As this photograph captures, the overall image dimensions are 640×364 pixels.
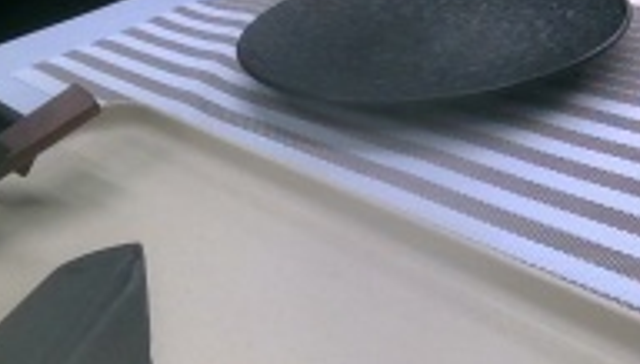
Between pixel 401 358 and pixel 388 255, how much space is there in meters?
0.050

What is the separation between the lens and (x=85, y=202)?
31.8 centimetres

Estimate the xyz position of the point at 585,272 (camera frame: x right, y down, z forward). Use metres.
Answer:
(0.087, 0.030, 0.235)

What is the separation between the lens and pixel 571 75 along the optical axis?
362 millimetres

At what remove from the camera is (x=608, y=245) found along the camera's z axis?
24.4 cm

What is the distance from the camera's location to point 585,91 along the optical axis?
0.346 m

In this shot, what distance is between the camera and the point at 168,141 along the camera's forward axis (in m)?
0.356

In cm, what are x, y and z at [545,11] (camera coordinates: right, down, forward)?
(12.5, -9.4, 40.7)

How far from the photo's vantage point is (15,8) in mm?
811

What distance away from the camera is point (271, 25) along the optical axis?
17.23 inches

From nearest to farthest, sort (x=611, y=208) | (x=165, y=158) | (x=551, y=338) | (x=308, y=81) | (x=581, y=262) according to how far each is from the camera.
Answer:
(x=551, y=338) → (x=581, y=262) → (x=611, y=208) → (x=165, y=158) → (x=308, y=81)

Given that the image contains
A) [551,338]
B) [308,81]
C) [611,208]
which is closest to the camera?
[551,338]

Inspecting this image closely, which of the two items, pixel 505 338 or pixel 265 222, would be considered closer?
pixel 505 338

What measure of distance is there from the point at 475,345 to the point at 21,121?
215 millimetres

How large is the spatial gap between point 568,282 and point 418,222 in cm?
5.4

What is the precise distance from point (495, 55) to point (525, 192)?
119 millimetres

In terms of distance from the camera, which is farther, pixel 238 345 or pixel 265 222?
pixel 265 222

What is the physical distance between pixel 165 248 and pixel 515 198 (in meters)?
0.136

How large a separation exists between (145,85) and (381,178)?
18.8 centimetres

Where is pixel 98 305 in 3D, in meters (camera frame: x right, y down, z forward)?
(-0.024, 0.013, 0.078)

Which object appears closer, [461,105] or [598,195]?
[598,195]

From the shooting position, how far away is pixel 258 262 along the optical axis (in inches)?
10.32

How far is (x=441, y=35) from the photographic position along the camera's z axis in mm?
414
